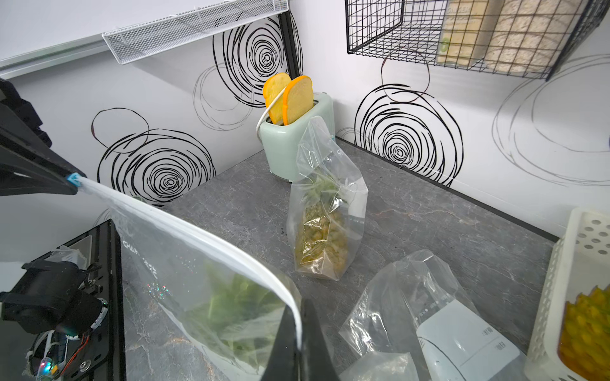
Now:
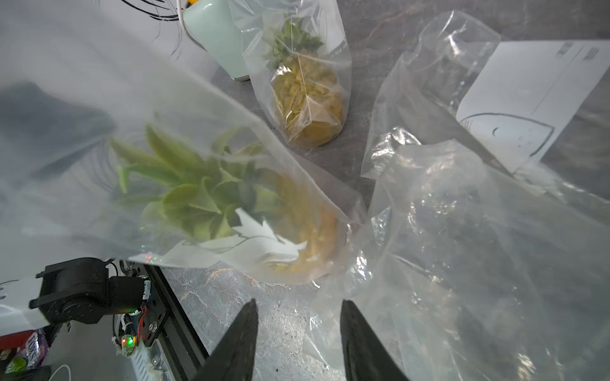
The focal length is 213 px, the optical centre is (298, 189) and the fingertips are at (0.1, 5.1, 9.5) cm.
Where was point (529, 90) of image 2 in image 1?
[462, 348]
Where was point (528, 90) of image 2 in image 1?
[462, 346]
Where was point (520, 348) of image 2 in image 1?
out of view
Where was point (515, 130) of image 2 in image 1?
[448, 372]
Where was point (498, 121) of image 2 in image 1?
[440, 356]
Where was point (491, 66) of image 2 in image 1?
[446, 312]
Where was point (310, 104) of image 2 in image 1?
[324, 258]
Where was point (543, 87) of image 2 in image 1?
[470, 350]
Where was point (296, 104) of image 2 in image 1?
[315, 251]
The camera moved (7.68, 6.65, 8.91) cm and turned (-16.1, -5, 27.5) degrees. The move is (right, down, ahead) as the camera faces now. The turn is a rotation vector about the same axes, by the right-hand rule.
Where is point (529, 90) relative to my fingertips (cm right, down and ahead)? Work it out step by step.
Same point in image 1: (462, 348)
Lens distortion: small, but non-square pixels can throw off triangulation
Estimated depth ≈ 17.6 cm
Right of the camera ≈ 19.2 cm
Down from the camera ≈ -7.6 cm
From the fingertips = (right, down, depth) - fingertips = (19.2, -7.6, 17.6) - (0.1, 5.1, 9.5) = (19.1, -12.7, 8.1) cm
Between the fingers? no
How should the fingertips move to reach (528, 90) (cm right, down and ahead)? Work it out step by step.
Same point in image 1: (462, 346)
Lens distortion: small, but non-square pixels can throw off triangulation
Estimated depth ≈ 17.7 cm
Right of the camera ≈ 19.2 cm
Down from the camera ≈ -7.7 cm
From the fingertips = (right, down, depth) - fingertips = (19.2, -7.7, 17.7) - (0.1, 5.1, 9.5) = (19.1, -12.8, 8.2) cm
Between the fingers? no
